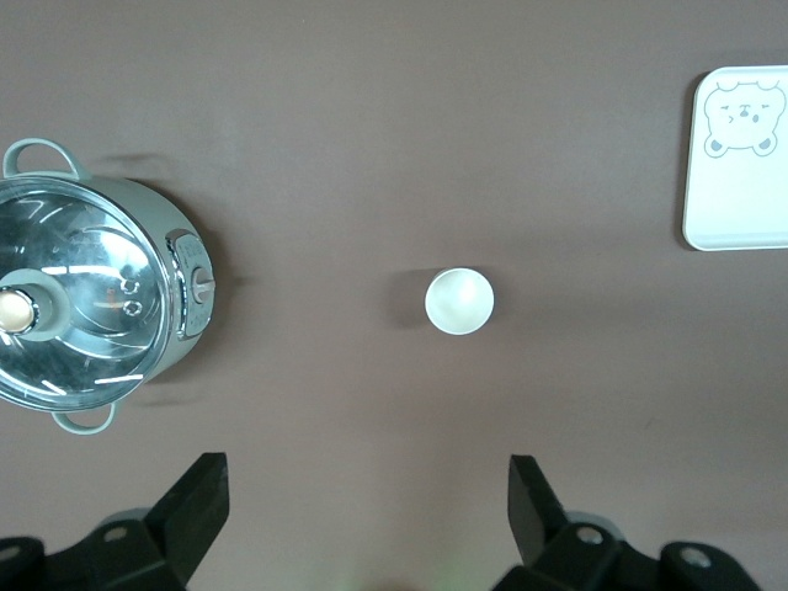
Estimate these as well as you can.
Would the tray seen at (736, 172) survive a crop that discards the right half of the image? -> no
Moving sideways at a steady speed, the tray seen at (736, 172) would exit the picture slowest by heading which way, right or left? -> left
